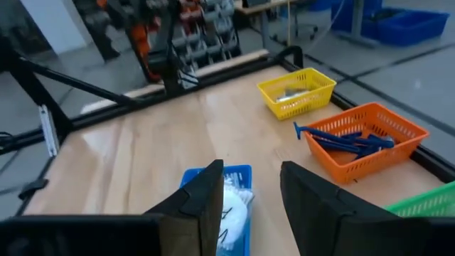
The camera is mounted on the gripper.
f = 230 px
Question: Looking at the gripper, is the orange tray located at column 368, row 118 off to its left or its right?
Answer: right

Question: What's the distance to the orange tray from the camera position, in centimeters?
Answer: roughly 42.4 centimetres

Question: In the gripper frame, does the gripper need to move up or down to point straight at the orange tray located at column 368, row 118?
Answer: down

